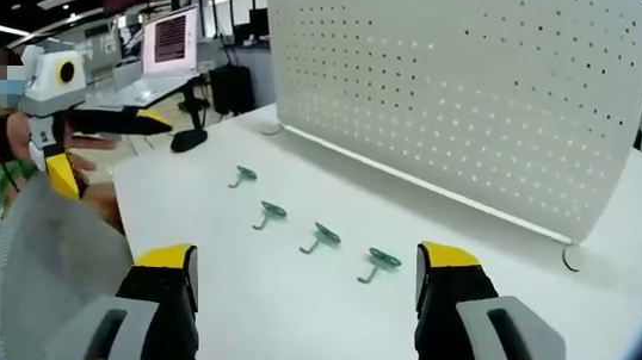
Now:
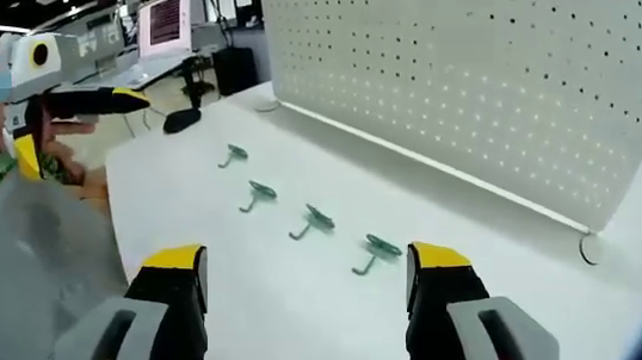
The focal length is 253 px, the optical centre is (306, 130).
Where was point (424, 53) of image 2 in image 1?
[421, 85]
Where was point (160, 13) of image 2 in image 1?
[166, 31]
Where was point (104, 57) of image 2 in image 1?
[101, 67]
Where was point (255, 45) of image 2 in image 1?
[253, 65]
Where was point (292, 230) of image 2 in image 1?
[303, 245]
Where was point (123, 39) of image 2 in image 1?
[120, 50]
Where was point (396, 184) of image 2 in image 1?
[394, 204]
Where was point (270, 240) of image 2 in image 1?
[282, 254]
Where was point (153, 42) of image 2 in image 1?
[157, 59]
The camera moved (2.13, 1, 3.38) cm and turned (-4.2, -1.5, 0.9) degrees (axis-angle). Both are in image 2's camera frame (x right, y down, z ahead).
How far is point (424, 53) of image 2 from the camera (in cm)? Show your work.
In image 1: (421, 85)
Lens distortion: too large to triangulate
Estimated depth ≈ 29.4 cm
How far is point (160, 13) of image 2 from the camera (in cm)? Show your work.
In image 1: (166, 31)
Lens distortion: too large to triangulate
Estimated depth ≈ 73.3 cm
